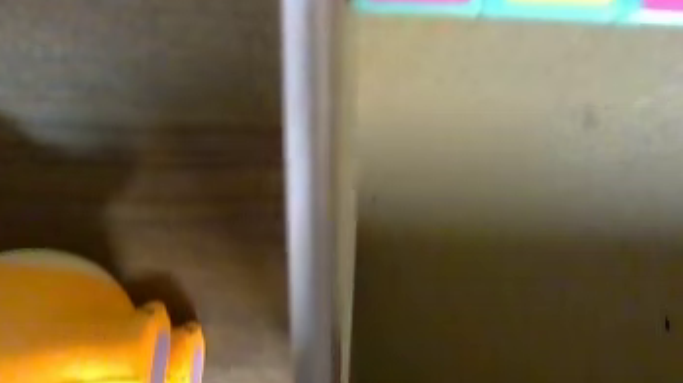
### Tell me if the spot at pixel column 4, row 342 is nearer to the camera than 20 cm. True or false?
True

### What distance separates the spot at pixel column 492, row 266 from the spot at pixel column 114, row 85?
Approximately 11.1 cm.

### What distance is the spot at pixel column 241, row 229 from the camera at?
Estimated at 17.0 cm.

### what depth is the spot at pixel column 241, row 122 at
Estimated at 16.0 cm.

